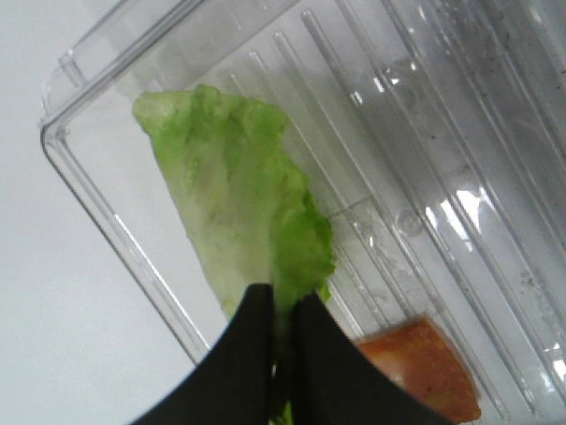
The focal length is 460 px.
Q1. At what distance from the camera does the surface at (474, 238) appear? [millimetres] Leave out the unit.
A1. 155

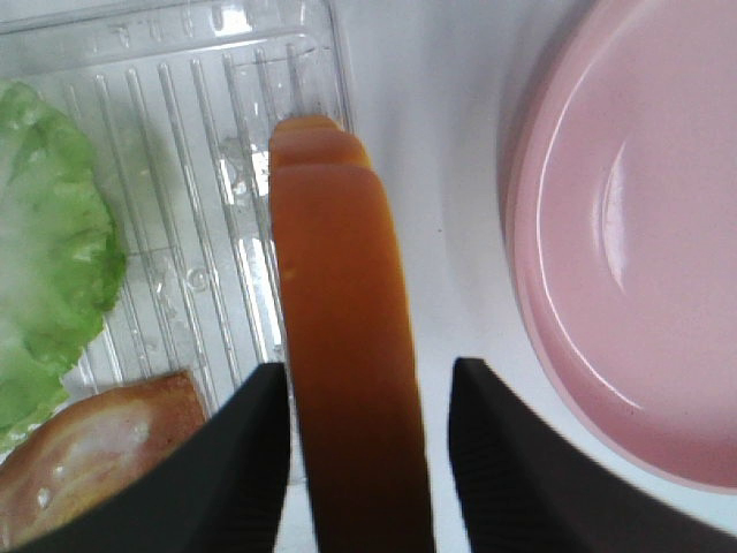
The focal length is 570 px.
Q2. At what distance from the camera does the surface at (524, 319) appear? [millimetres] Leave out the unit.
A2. 210

